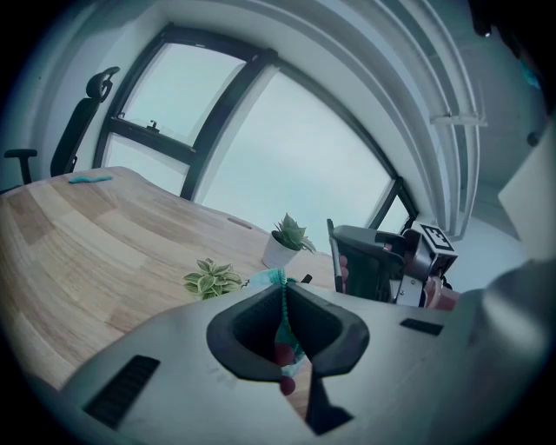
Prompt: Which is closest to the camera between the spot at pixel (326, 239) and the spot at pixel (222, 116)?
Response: the spot at pixel (222, 116)

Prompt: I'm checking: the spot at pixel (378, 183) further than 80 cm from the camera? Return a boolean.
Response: true

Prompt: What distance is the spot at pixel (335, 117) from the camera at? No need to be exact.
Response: 83 cm

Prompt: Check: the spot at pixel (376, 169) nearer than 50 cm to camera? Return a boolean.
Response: false

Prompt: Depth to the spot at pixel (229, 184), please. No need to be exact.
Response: 86 cm

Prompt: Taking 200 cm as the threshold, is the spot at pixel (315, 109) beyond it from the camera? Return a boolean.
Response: false

